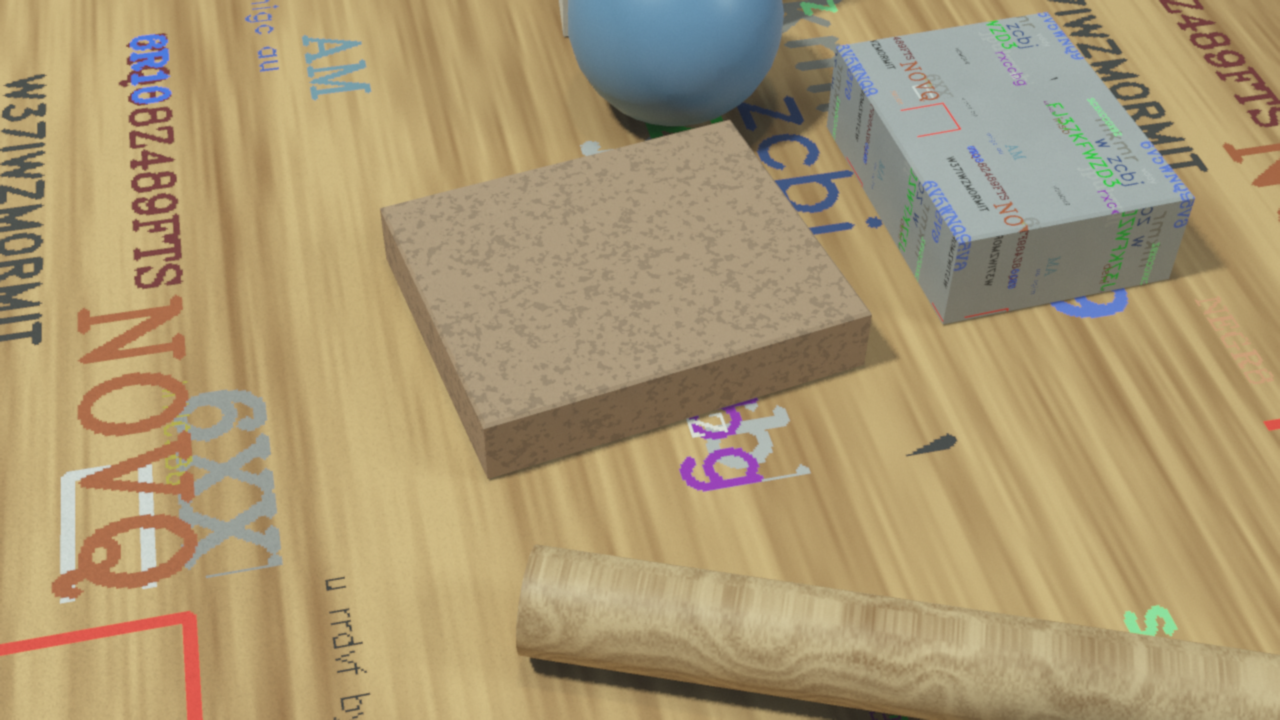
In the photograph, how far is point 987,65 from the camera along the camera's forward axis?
48.3 centimetres

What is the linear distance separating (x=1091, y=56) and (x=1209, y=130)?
48 millimetres

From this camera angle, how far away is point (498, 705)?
0.368 m

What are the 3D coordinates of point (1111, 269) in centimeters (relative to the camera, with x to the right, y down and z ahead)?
(12.8, -2.5, 45.5)

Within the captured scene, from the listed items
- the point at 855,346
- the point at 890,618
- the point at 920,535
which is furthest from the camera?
the point at 855,346

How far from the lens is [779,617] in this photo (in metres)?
0.354

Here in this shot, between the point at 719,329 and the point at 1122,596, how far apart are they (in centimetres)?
11.6

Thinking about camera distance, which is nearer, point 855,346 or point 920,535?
point 920,535

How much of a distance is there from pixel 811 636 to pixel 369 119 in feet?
0.781

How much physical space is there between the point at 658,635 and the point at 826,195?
0.584 ft

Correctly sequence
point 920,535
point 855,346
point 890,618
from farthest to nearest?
point 855,346 > point 920,535 > point 890,618

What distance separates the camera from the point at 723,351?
0.416 metres

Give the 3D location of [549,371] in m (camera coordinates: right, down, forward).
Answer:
(-0.022, 0.003, 0.411)

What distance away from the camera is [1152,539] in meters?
0.402

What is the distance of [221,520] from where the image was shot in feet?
1.320

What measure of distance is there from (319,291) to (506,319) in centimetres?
6.5

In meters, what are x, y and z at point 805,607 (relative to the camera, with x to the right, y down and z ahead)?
(0.035, 0.053, 0.356)

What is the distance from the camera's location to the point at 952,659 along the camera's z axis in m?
0.349

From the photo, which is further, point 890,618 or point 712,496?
point 712,496

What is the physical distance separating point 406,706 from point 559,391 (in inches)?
3.34

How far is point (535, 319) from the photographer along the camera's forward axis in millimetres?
423

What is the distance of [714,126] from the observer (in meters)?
0.479

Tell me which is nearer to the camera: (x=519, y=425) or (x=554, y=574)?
(x=554, y=574)
